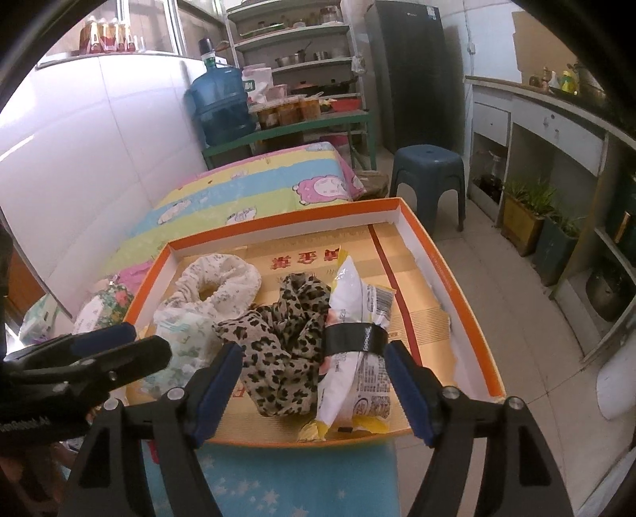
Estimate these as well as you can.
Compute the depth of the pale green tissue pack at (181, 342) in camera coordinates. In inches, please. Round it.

6 in from the camera.

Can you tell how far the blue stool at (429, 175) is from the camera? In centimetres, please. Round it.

Around 83 cm.

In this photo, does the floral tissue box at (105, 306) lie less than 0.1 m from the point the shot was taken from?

Nope.

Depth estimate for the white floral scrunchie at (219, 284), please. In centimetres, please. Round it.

Around 23 cm.

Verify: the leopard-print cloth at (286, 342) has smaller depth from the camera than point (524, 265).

Yep.

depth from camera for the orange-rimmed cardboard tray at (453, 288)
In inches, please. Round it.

Roughly 6 in from the viewpoint.

